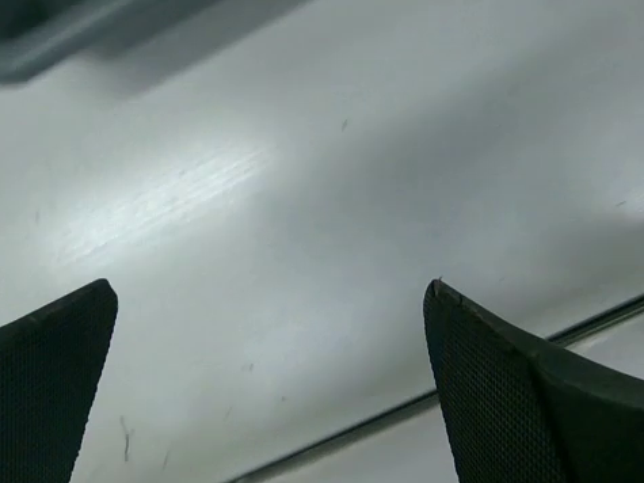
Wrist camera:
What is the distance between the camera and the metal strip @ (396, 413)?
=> Roughly 457 millimeters from the viewpoint.
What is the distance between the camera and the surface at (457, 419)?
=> Roughly 121 millimeters from the viewpoint.
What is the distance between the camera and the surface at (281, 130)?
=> Roughly 421 millimeters from the viewpoint.
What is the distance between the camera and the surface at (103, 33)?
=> Roughly 276 millimeters from the viewpoint.
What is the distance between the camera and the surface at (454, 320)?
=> Roughly 120 millimeters from the viewpoint.
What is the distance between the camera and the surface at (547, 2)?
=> Roughly 417 millimeters from the viewpoint.
